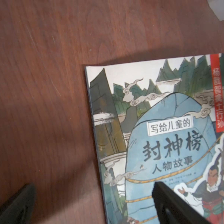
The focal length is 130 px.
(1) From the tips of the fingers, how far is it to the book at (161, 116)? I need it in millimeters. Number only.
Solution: 104
